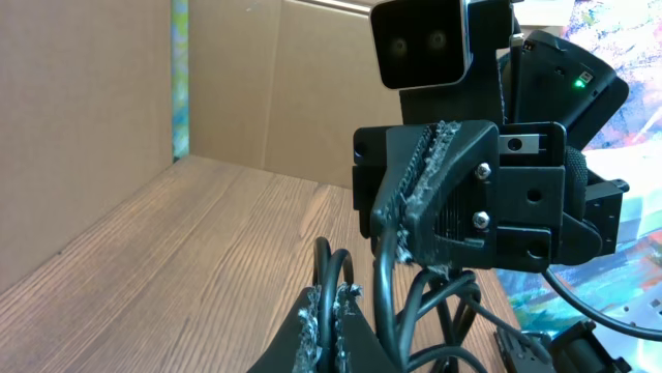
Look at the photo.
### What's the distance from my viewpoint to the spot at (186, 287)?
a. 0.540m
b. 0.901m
a

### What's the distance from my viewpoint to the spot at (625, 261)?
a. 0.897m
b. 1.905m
a

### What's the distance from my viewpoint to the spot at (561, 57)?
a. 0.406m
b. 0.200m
b

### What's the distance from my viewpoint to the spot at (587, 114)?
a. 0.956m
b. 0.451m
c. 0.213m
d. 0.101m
c

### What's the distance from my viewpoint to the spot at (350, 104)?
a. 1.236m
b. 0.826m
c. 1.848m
b

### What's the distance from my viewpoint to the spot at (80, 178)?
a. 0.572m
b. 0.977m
a

